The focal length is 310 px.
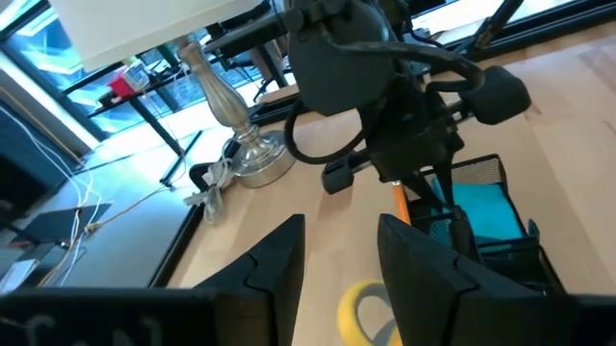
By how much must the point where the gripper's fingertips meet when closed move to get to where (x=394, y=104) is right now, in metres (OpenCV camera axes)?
(0.053, -0.074, 0.128)

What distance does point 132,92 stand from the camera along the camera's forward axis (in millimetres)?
2180

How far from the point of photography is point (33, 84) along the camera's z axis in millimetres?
4098

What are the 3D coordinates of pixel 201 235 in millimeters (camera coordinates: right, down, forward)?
(-185, 101, 528)

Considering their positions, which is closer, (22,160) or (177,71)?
(177,71)

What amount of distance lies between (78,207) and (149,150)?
2.993 ft

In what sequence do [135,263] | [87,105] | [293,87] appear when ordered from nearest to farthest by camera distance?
[293,87] → [135,263] → [87,105]

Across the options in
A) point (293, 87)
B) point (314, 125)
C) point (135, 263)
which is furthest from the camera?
point (135, 263)

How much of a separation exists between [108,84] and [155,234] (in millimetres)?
1132

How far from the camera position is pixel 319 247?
0.401 metres

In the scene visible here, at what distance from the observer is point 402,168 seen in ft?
0.780

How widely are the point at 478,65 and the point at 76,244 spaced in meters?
3.185

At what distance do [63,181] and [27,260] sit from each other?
4.825ft

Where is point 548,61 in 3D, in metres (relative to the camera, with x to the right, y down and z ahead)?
(0.358, -0.175, 0.465)

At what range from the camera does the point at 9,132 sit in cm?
351.5

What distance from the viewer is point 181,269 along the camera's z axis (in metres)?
0.489

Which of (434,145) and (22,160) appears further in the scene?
(22,160)

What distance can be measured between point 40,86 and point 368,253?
5.492 m

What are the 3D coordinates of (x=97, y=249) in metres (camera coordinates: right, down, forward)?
(-1.663, 0.569, 2.407)

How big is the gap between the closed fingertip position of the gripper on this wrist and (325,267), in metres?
0.280

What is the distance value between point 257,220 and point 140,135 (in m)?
4.297

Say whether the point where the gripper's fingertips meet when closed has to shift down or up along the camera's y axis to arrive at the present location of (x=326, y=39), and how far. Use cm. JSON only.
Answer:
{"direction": "up", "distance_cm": 10.1}

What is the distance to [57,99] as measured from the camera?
428.6 cm

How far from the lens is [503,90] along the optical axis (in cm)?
23.5

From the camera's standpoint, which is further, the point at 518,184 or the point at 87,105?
the point at 87,105

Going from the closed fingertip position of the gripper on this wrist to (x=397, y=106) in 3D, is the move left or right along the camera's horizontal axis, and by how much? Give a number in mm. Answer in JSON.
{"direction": "right", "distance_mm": 56}

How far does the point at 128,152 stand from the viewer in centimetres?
380.6
